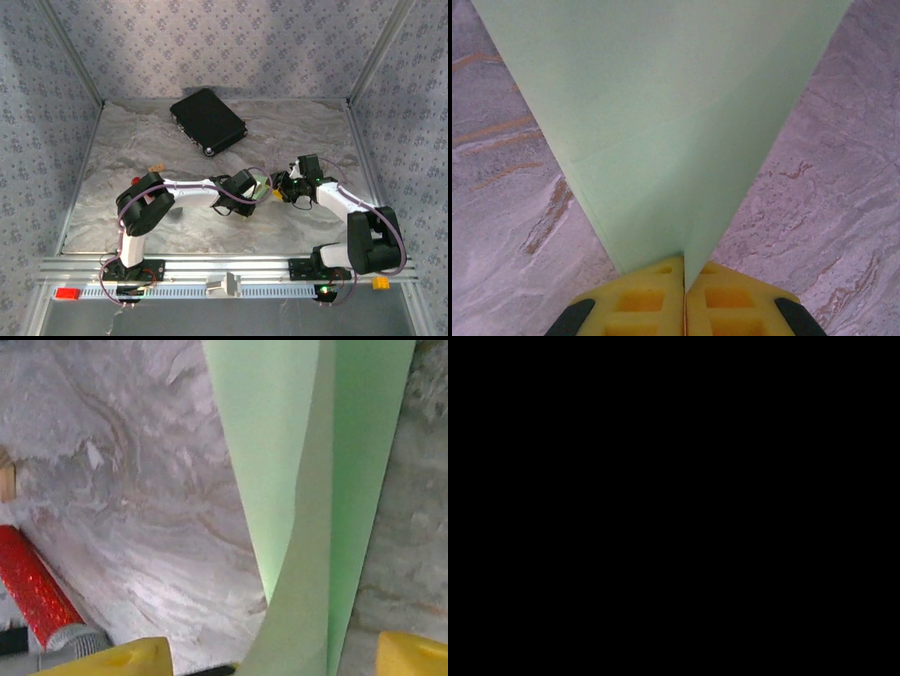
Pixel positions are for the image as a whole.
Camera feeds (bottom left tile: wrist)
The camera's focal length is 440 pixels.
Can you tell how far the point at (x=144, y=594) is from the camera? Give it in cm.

about 29.7 centimeters

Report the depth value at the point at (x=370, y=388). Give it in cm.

about 11.3 centimeters

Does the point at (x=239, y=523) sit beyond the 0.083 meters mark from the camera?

yes

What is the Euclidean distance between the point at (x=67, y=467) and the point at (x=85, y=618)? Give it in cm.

about 17.9 centimeters

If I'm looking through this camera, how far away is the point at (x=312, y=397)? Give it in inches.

about 4.7 inches

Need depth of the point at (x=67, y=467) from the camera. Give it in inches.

about 12.9 inches

